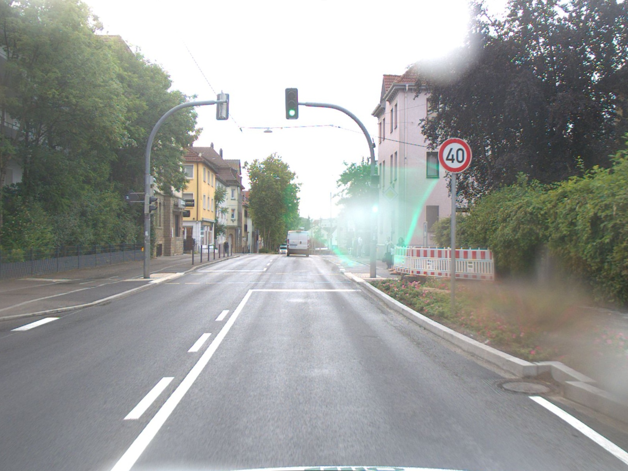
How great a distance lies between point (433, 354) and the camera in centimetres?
798

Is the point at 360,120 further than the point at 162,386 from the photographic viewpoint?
Yes

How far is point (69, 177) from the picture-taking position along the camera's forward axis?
27.4 meters

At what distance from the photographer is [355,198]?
222 ft

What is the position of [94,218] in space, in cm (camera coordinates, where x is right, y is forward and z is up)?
(-1046, 3025, 78)

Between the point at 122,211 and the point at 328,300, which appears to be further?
the point at 122,211

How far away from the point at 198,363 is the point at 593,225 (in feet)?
29.3

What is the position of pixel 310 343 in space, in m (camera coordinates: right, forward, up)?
(-0.04, 8.61, -1.39)

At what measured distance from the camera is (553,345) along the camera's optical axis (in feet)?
25.9

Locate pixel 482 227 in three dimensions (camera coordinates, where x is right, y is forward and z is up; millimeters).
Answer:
(5296, 19913, 255)

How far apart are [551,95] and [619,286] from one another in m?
10.6

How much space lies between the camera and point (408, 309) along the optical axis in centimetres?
1199

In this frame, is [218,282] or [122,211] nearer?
[218,282]

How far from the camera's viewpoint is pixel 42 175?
2555 centimetres

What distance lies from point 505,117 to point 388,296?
10.4 meters

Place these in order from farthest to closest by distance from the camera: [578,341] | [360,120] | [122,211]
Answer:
[122,211] > [360,120] > [578,341]

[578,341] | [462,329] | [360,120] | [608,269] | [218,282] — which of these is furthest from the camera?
[360,120]

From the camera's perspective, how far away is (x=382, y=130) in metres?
46.8

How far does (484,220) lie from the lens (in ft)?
65.8

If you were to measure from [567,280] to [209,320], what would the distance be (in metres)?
8.24

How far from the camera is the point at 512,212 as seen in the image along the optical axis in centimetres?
1791

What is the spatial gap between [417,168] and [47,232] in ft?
73.7

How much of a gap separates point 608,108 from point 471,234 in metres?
5.88
